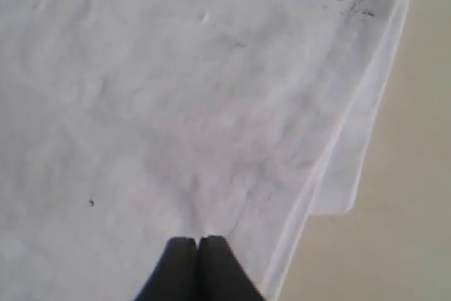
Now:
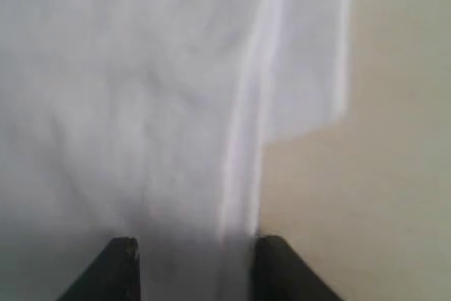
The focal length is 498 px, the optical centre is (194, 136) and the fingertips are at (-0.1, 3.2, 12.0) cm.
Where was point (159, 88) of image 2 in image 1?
[261, 176]
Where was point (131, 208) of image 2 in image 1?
[226, 232]
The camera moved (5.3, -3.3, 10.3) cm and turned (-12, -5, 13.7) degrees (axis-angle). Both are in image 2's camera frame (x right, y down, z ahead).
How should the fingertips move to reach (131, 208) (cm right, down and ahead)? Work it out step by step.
In image 1: (226, 232)
Lens distortion: small
With the camera's turn undone = (226, 232) rotated by (12, 5, -13.7) degrees = (278, 113)
Shift in x = 278 - 131 = 147 px
Pixels from centre = 278 - 194 = 84 px
Depth = (focal length × move right - pixels from centre × move ahead) / shift = (498 × 5.3 - 84 × 10.3) / 147 = (2639.4 - 865.2) / 147 = 1774.2 / 147 = 12.1 cm
Right of the camera = (x - centre x) × depth / focal length = (131 - 194) × 12.1 / 498 = -1.5 cm
Down from the camera = (y - centre y) × depth / focal length = (208 - 136) × 12.1 / 498 = 1.7 cm
Offset = (right, down, depth) - fingertips = (-1.5, 1.7, 12.1) - (-0.1, 3.2, 12.0) = (-1.4, -1.5, 0.1) cm
Between the fingers? maybe
